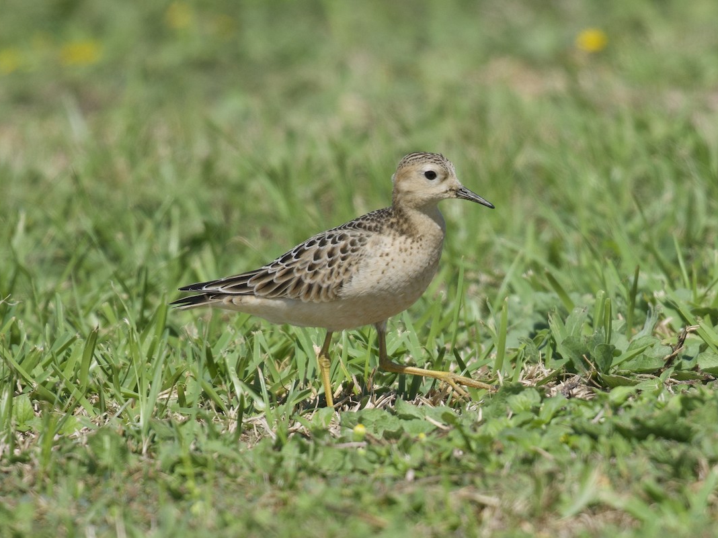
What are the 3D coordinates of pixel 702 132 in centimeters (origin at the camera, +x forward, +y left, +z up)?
(849, -289, 115)

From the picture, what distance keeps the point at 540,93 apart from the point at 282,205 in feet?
12.3

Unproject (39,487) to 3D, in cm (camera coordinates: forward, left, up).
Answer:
(438, 139, -95)

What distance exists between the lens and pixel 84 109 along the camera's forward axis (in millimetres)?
10912

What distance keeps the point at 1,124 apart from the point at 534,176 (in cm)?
567

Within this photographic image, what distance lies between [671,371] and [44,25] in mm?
10459

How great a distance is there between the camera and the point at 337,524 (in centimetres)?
397

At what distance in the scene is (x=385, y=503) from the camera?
4.13 metres

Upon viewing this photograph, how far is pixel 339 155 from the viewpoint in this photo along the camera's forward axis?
8.46 metres

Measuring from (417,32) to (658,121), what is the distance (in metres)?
4.40

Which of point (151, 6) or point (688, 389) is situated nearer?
point (688, 389)

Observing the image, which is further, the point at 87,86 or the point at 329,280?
the point at 87,86

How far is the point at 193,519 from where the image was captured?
4.11 metres

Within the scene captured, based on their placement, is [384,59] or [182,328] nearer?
[182,328]

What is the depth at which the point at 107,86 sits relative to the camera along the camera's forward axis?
11.4 metres

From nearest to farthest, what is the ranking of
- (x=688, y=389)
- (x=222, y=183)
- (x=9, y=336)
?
(x=688, y=389) < (x=9, y=336) < (x=222, y=183)

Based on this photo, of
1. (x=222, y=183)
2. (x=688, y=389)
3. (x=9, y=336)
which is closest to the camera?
(x=688, y=389)

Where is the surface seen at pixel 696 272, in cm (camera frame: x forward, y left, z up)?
(612, -204, -2)

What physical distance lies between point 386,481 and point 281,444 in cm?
63

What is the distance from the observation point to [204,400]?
5291 mm

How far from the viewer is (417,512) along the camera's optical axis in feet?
13.4

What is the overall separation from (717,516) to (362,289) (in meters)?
2.06

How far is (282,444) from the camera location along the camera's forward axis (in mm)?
4716
